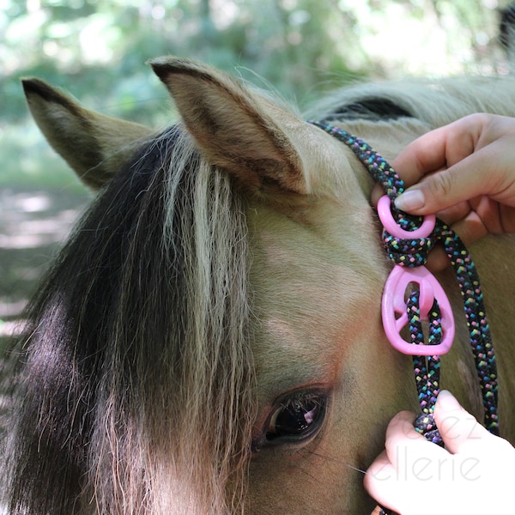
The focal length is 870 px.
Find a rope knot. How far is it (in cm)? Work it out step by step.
Position in the image: (408, 250)
Opposite edges: (383, 244), (428, 253)
Apparent span = √((428 - 383)² + (253 - 244)²) = 46 px
True span ≈ 2.6 cm
Distance = focal length × true span / apparent span = 870 × 2.6 / 46 = 49.2 cm
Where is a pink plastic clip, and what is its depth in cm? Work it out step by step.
Position in the image: (424, 287)
Opposite edges: (384, 195), (424, 354)
Apparent span = √((424 - 384)² + (354 - 195)²) = 164 px
True span ≈ 9.3 cm
Distance = focal length × true span / apparent span = 870 × 9.3 / 164 = 49.3 cm
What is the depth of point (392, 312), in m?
0.48
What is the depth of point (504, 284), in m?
0.55
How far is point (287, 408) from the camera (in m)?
0.46
